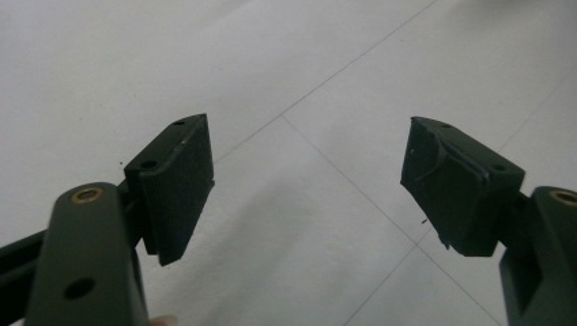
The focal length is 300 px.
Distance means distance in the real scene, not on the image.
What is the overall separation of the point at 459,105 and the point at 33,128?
0.230 metres

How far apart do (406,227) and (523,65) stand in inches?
5.13

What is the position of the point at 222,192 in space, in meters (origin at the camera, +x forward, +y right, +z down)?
(0.142, -0.032, 0.014)

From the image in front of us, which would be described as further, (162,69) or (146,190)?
(162,69)

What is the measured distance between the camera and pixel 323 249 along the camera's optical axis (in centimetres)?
13.2

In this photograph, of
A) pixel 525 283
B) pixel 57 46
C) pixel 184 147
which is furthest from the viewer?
pixel 57 46

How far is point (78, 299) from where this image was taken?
0.048m

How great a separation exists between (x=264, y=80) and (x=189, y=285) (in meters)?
0.114

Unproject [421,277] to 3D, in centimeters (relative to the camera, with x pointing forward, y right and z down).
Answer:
(12.7, 5.7, 5.0)

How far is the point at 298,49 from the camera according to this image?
0.182m

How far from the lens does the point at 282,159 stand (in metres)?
0.150

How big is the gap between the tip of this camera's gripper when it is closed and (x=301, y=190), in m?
0.040

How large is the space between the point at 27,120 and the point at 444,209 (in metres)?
0.201

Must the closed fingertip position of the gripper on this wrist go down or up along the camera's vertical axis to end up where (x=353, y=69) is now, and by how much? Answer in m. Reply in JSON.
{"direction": "up", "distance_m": 0.051}

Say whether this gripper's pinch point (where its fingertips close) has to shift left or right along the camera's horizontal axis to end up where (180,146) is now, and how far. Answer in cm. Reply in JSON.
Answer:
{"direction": "left", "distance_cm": 3.6}

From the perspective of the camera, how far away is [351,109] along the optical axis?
164 mm

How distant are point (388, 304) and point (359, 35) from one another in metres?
0.154

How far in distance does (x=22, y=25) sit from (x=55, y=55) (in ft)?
0.121

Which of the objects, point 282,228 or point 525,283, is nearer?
point 525,283

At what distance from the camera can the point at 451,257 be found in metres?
0.131

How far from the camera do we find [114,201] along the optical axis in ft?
0.233

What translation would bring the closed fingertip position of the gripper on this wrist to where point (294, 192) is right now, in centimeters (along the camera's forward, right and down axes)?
(3.5, -0.2, 1.9)

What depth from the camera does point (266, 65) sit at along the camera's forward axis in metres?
0.176

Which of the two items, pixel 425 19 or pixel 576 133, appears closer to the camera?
pixel 576 133

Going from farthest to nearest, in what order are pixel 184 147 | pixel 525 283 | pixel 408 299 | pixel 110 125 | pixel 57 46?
pixel 57 46, pixel 110 125, pixel 408 299, pixel 184 147, pixel 525 283

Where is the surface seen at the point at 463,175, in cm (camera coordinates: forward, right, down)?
(8.0, 4.7, 0.3)

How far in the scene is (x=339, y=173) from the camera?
0.147 metres
